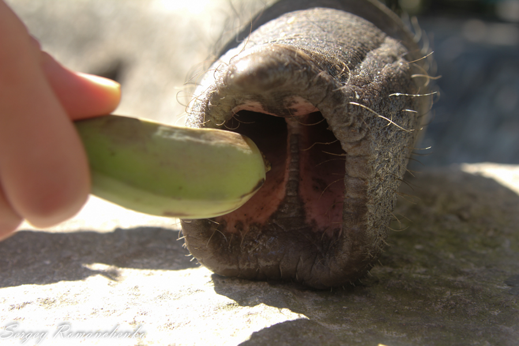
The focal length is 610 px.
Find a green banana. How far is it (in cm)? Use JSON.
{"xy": [169, 167], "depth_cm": 21.1}
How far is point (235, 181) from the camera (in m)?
0.227
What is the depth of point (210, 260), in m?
0.278
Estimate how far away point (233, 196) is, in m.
0.226
